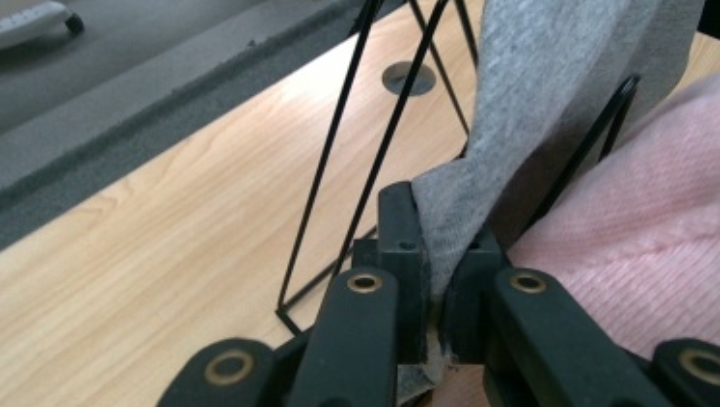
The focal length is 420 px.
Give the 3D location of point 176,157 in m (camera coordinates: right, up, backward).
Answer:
(-0.146, 0.037, -0.340)

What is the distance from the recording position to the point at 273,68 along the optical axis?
1306 millimetres

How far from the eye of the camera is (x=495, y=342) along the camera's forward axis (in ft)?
0.248

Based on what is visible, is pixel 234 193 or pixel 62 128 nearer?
pixel 234 193

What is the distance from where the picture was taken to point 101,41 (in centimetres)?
141.8

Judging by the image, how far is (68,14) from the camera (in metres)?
1.402

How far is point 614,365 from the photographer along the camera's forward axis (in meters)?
0.052

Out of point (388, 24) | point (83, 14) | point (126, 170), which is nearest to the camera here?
point (388, 24)

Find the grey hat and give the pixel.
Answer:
(566, 68)

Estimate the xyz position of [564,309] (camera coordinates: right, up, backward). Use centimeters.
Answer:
(3.2, -1.7, -6.4)

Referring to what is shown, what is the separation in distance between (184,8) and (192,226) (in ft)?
4.898

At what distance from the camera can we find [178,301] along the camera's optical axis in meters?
0.271

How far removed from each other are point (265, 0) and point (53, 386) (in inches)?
60.53

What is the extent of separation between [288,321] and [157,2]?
1663 millimetres

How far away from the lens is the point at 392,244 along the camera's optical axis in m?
0.084

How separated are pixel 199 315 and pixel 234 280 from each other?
1.13 inches

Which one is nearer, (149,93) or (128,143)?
(128,143)

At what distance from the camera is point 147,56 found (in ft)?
4.464
